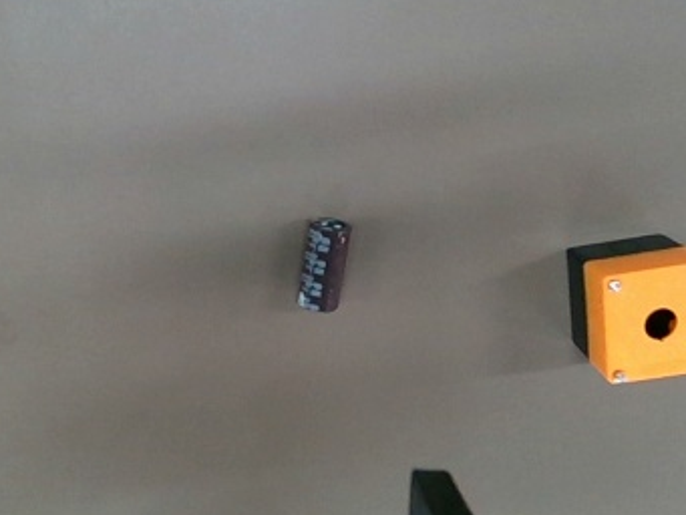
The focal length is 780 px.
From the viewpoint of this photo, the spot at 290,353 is 58.9 cm away.
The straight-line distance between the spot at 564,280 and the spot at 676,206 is 9.3 cm.
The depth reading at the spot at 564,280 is 59.4 cm.
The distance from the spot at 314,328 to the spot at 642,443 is 27.3 cm.
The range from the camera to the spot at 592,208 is 57.8 cm.
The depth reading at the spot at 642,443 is 64.5 cm.
